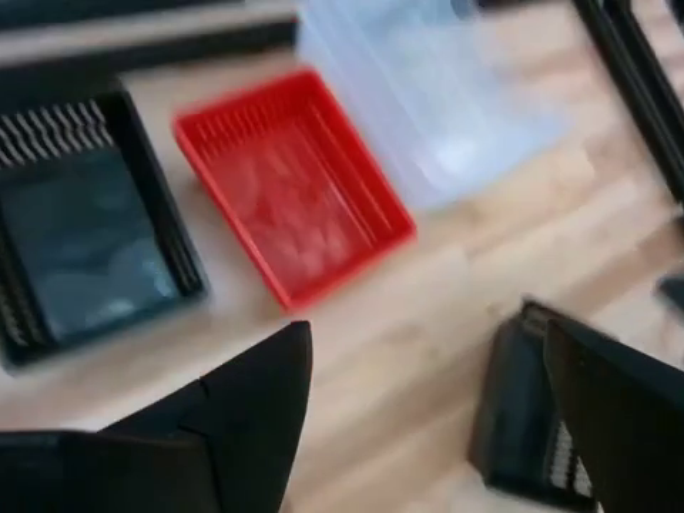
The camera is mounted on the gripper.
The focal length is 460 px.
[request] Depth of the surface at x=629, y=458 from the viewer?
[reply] 7.1cm
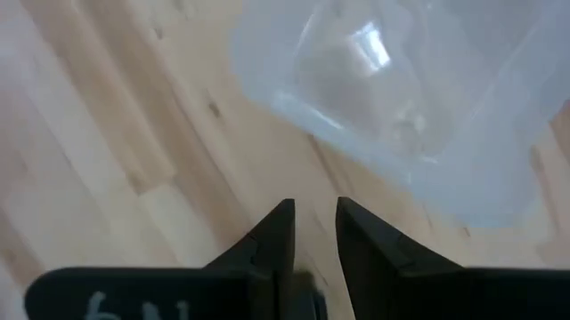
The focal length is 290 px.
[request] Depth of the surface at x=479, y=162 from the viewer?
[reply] 21.1cm
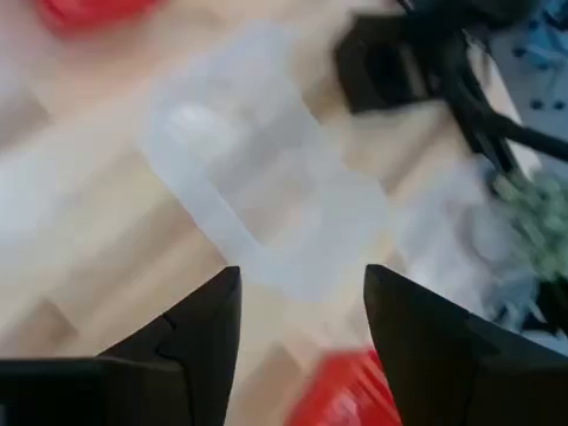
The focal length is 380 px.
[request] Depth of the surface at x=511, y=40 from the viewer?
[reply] 282.2cm
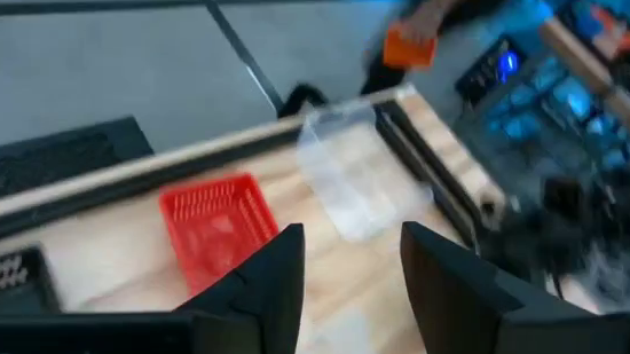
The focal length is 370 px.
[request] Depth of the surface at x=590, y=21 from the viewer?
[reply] 161.2cm
